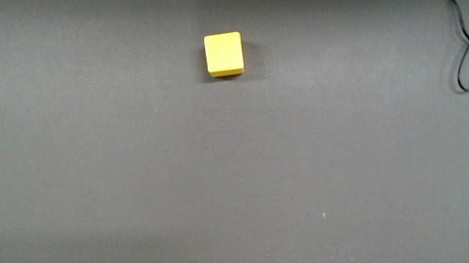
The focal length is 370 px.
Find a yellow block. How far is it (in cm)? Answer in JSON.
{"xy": [222, 47], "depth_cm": 50.7}
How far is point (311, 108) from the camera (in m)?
0.555
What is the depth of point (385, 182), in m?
0.563
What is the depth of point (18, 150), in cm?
59.0
